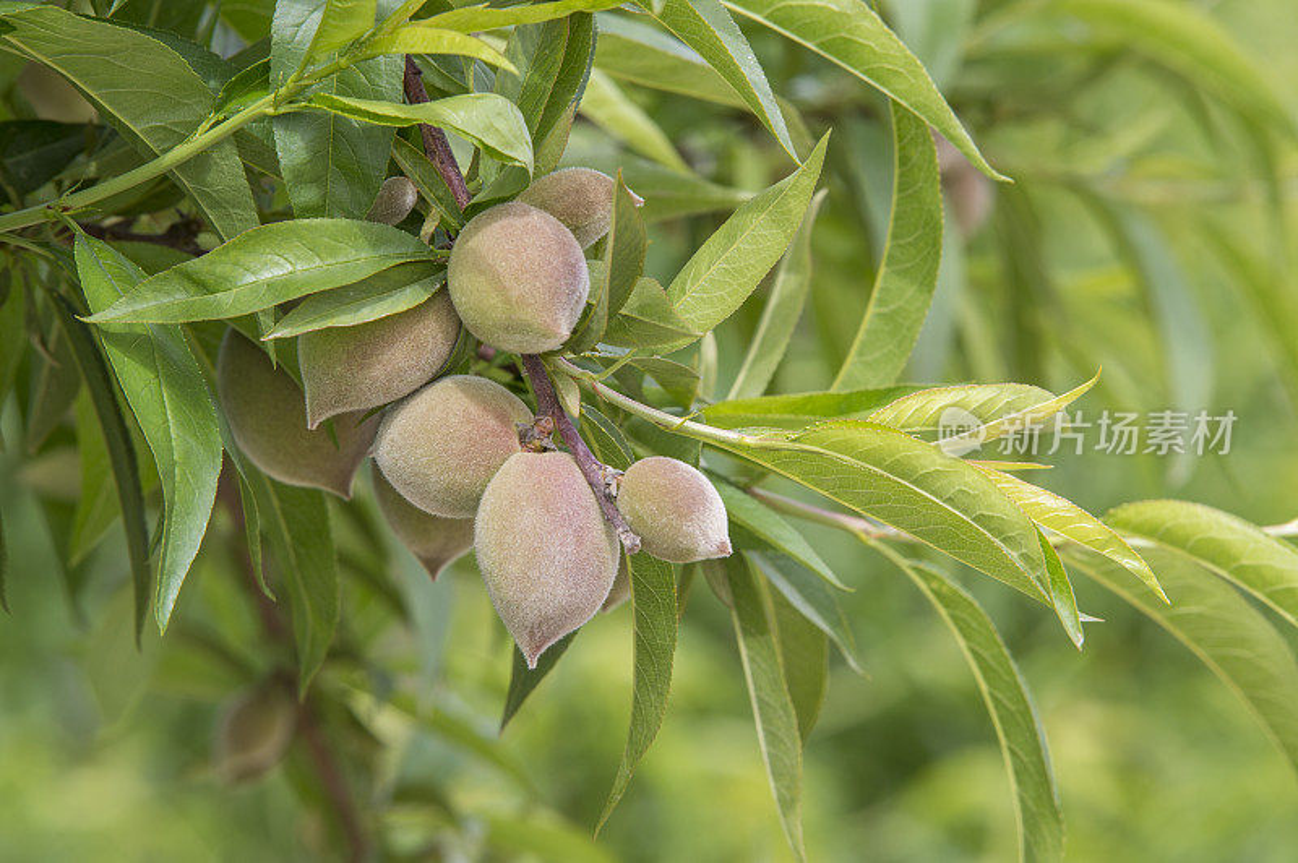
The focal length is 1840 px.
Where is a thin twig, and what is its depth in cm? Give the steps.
Location: (578, 448)
Opposite edges: (524, 354), (635, 552)
Size in pixels = √((635 − 524)² + (552 − 354)²) = 227 px
Actual size ≈ 4.8 cm
Distance = focal length × actual size ÷ size in pixels = 1840 × 4.8 ÷ 227 = 38.9 cm
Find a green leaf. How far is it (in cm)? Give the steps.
Location: (159, 414)
Opposite edges: (107, 245), (166, 625)
Size in pixels = √((166 − 107)² + (625 − 245)²) = 385 px
Actual size ≈ 7.9 cm
Distance = focal length × actual size ÷ size in pixels = 1840 × 7.9 ÷ 385 = 37.8 cm
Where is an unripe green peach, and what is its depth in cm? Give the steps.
Location: (544, 549)
Opposite edges: (534, 667), (537, 453)
Size in pixels = √((537 − 534)² + (667 − 453)²) = 214 px
Actual size ≈ 4.3 cm
Distance = focal length × actual size ÷ size in pixels = 1840 × 4.3 ÷ 214 = 37.0 cm
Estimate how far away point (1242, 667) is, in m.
0.487
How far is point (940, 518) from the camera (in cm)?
37.5
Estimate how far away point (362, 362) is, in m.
0.379
